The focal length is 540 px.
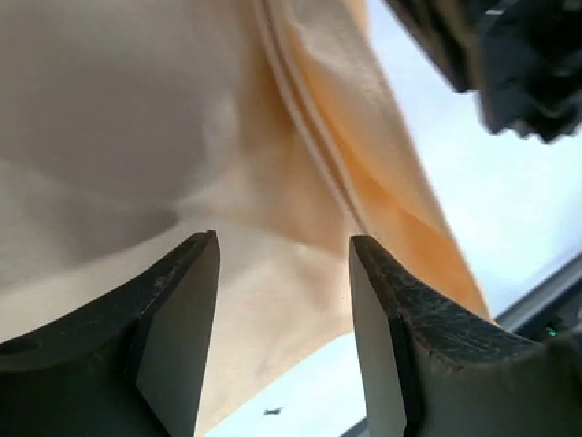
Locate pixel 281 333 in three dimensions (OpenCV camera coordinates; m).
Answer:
(-0.004, 0.049, 0.233)

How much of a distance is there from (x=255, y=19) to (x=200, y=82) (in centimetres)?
2.4

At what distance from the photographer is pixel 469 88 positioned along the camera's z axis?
10.2 centimetres

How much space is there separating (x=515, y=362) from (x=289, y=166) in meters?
0.15

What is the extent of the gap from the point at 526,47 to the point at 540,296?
42.7cm

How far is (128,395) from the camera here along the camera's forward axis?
0.262 feet

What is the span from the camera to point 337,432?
0.33 meters

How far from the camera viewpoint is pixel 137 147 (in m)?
0.15

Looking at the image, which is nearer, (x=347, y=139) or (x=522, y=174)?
(x=347, y=139)

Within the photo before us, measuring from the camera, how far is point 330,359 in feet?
0.90

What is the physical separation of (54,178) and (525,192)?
0.28 meters

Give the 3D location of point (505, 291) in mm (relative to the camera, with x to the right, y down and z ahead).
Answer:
(160, 54, 398)

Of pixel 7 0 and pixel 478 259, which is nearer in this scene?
pixel 7 0

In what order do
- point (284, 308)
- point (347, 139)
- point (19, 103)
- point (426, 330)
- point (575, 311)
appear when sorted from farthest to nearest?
point (575, 311), point (284, 308), point (347, 139), point (19, 103), point (426, 330)

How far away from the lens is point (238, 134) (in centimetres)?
16.7

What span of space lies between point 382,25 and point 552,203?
0.24m

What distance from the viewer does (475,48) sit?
68 mm

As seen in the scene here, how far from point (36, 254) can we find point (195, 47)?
2.76 inches

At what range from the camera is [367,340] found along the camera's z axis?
11.6cm

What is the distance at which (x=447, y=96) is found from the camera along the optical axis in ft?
0.74

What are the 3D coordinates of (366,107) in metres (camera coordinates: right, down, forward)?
(0.024, -0.035, 0.169)

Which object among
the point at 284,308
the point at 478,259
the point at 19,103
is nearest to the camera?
the point at 19,103

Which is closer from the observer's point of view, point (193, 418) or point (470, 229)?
point (193, 418)
